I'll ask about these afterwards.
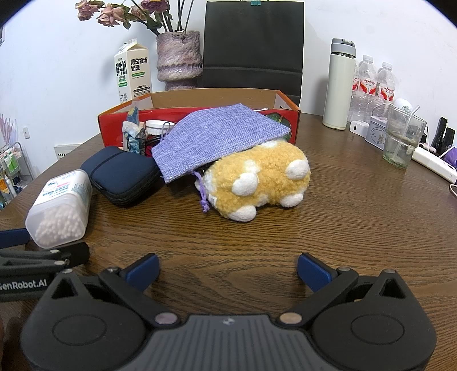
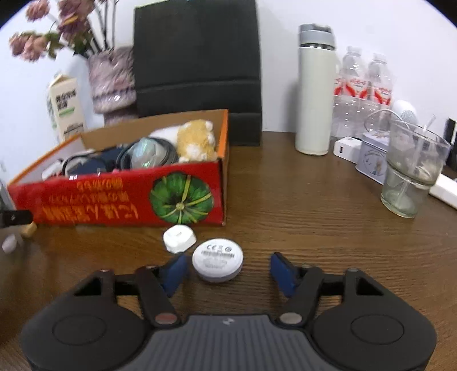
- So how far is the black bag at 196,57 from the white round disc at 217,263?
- Looks like 358 mm.
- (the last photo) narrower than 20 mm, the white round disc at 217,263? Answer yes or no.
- no
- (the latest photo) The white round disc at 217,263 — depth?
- I'd estimate 163 mm.
